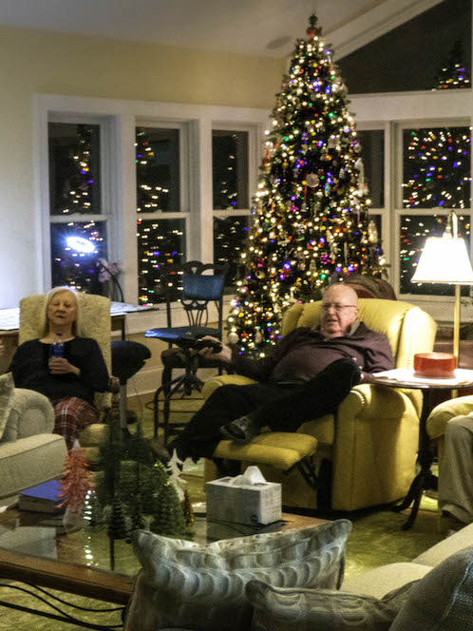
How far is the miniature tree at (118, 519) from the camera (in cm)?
421.1
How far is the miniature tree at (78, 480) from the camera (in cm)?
423.1
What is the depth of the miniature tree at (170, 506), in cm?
427.4
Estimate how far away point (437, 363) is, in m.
6.260
